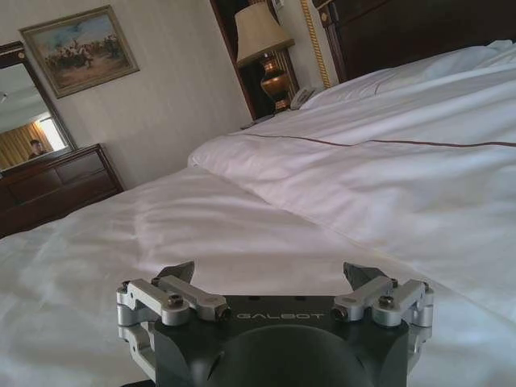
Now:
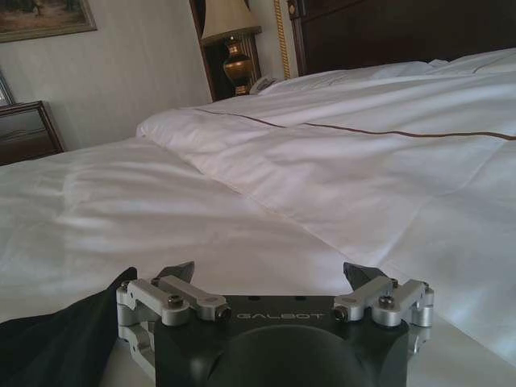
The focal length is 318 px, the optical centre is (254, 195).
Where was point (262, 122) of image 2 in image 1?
[322, 143]
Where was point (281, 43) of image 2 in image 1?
[317, 52]
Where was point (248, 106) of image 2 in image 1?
[300, 125]
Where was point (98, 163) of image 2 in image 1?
[163, 201]
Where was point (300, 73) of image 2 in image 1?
[340, 79]
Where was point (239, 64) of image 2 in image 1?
[275, 79]
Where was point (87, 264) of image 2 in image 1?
hidden
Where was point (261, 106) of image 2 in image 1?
[314, 124]
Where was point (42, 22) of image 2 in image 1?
[93, 72]
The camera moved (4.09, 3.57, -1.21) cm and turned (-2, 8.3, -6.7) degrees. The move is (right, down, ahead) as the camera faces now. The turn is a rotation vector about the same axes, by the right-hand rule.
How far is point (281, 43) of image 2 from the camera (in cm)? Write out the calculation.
Same point in image 1: (317, 52)
Lens distortion: small
With the camera's turn undone = (317, 52) rotated by (2, -8.3, 6.7) degrees = (288, 47)
Shift in x = 288 - 281 = 7 px, too small to triangulate
Depth by eye ≈ 211.2 cm
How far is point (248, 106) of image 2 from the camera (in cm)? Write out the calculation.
Same point in image 1: (300, 125)
Lens distortion: small
With the camera's turn undone = (300, 125) rotated by (2, -8.3, 6.7) degrees = (262, 117)
Shift in x = 262 - 248 = 14 px
Pixels from centre = 262 - 254 = 8 px
Depth = (focal length · move right - pixels from centre · move ahead) / shift = (318 · 4.09 - 8 · (-1.21)) / 14 = (1300.62 - (-9.68)) / 14 = 1310.3 / 14 = 93.6 cm
